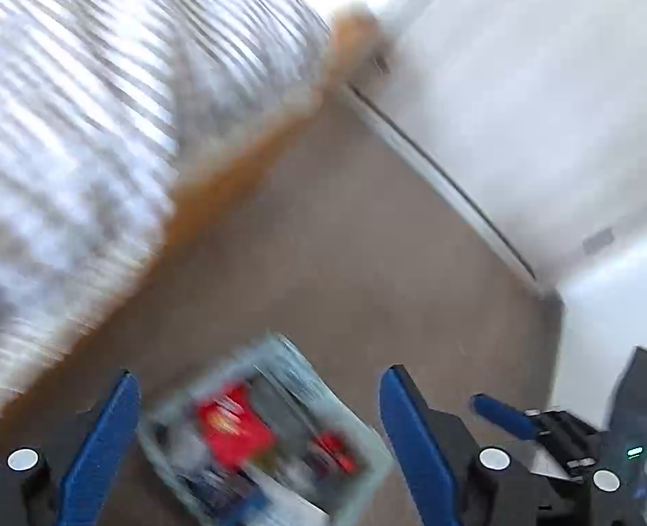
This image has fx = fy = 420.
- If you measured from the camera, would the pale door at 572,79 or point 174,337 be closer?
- Should be point 174,337.
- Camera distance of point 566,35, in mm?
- 750mm, roughly.
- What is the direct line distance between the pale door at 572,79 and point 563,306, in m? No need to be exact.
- Somewhere around 0.71m.
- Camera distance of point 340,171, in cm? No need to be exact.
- 101cm, roughly.
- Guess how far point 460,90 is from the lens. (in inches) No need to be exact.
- Its depth is about 38in.
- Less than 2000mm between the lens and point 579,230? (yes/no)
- yes
